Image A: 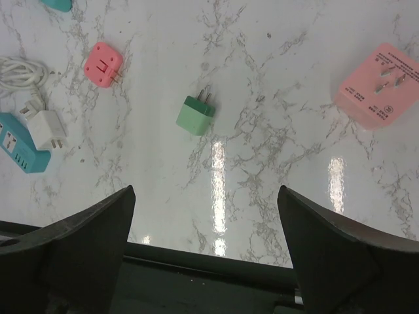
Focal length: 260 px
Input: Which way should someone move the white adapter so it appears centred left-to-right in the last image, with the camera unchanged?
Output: right
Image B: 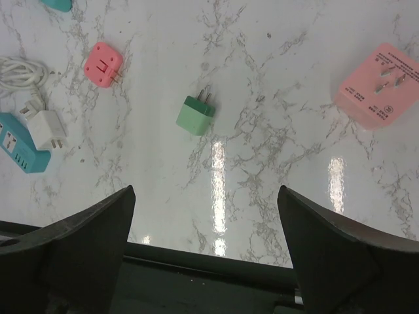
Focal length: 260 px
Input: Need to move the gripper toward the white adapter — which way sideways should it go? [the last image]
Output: left
